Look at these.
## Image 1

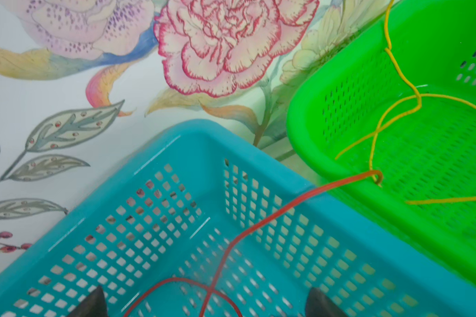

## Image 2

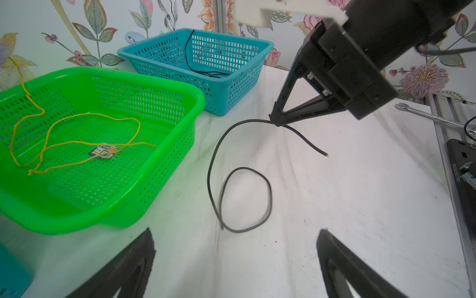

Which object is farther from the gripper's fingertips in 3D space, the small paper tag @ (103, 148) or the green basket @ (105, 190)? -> the small paper tag
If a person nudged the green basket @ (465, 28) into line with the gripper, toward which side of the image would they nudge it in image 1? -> left
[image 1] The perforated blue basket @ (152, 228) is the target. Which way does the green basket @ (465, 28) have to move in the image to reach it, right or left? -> left
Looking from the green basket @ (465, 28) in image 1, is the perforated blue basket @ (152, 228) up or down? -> down
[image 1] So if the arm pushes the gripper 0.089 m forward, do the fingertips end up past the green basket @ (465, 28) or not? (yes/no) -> no
